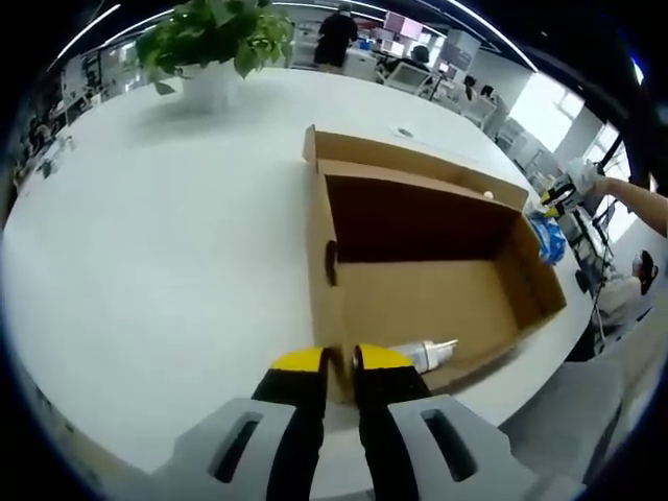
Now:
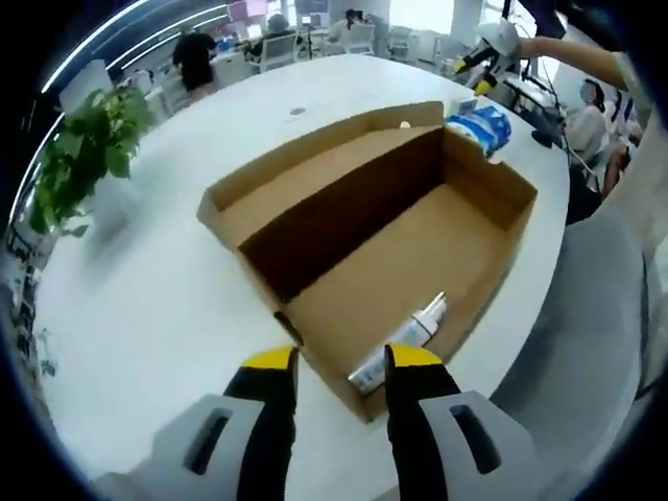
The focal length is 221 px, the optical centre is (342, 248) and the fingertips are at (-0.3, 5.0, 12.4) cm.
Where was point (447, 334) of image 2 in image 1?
[440, 375]
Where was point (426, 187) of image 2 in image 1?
[478, 254]
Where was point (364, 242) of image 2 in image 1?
[410, 262]
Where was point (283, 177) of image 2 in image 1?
[375, 167]
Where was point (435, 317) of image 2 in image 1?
[439, 357]
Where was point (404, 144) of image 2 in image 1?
[486, 201]
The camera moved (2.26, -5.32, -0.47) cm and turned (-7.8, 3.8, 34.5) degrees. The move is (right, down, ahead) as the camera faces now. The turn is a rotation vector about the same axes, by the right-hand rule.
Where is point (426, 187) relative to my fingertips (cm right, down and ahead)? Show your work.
Same point in image 1: (478, 254)
Lens distortion: too large to triangulate
Estimated depth: about 29.7 cm
Right of the camera: about 12.3 cm
Down from the camera: about -8.9 cm
From the fingertips = (right, down, depth) - fingertips = (12.3, -8.9, 29.7) - (-0.3, 5.0, 12.4) = (12.6, -13.9, 17.3) cm
Between the fingers? no
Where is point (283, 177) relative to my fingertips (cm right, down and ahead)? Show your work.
Same point in image 1: (375, 167)
Lens distortion: small
With the camera's turn undone = (375, 167) rotated by (7.8, -3.8, -34.5) degrees = (299, 132)
Disparity in y = 132 - 177 = -45 px
Pixels from centre = 132 - 248 = -116 px
Depth = (focal length * move down - pixels from centre * move ahead) / disparity = (221 * (-5.32) - (-116) * (-0.47)) / (-45) = (-1175.72 - 54.52) / (-45) = -1230.24 / (-45) = 27.3 cm
Right of the camera: about -7.7 cm
Down from the camera: about -9.3 cm
From the fingertips = (right, down, depth) - fingertips = (-7.7, -9.3, 27.3) - (-0.3, 5.0, 12.4) = (-7.4, -14.3, 14.9) cm
Between the fingers? no
